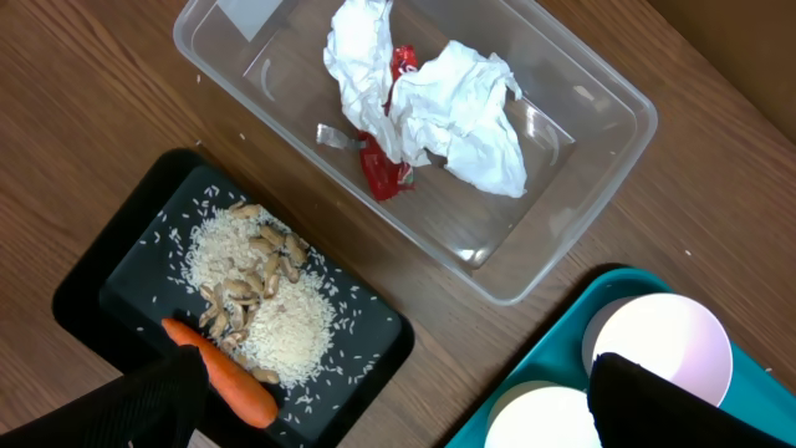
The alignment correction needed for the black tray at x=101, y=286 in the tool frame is 10.9 in to the left and 5.6 in down.
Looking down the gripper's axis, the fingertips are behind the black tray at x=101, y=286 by 9.3 in.
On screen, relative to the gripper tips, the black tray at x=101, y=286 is higher.
